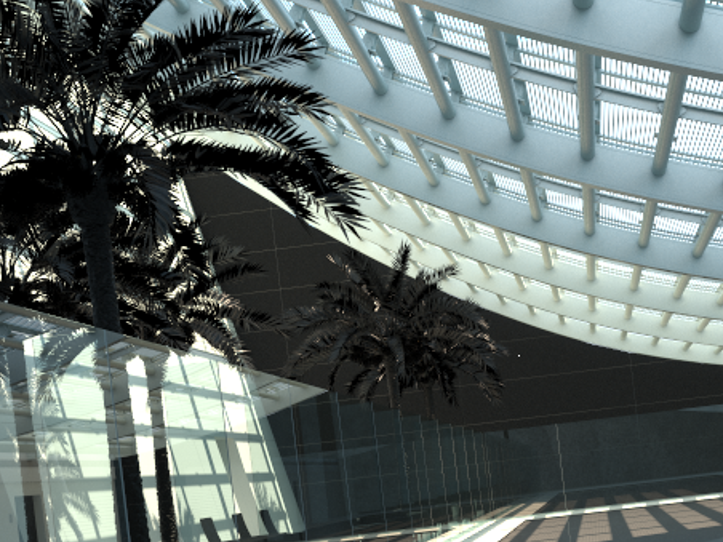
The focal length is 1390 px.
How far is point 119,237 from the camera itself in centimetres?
1934

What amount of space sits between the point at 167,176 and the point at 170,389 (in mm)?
2098

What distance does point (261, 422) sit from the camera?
13.9 metres

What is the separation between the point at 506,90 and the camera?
53.1ft

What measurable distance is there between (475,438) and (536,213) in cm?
1545

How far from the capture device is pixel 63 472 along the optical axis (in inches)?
343

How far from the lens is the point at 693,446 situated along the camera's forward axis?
4047 cm

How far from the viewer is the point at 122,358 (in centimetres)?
1014

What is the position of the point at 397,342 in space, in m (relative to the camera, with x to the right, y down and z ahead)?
(0.78, 1.56, 30.36)

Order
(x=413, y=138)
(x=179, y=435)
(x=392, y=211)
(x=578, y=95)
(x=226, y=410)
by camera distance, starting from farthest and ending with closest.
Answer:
(x=392, y=211) > (x=413, y=138) > (x=578, y=95) > (x=226, y=410) > (x=179, y=435)

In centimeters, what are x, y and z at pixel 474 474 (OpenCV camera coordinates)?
(294, 532, 3634)

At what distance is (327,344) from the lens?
30870 mm

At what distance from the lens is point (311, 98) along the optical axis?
14.0m

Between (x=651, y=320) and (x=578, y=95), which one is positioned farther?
(x=651, y=320)

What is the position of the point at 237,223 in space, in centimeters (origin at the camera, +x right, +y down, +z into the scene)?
(-381, -141, 4507)

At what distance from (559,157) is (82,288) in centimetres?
656

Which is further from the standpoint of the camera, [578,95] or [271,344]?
[271,344]

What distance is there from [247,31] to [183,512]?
428 centimetres

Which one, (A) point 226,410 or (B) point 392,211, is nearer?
(A) point 226,410

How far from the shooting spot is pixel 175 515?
35.2 ft

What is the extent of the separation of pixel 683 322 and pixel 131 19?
25.3 m

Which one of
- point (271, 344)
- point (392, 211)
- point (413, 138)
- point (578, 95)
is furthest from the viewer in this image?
point (271, 344)

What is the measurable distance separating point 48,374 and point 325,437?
28.0 ft
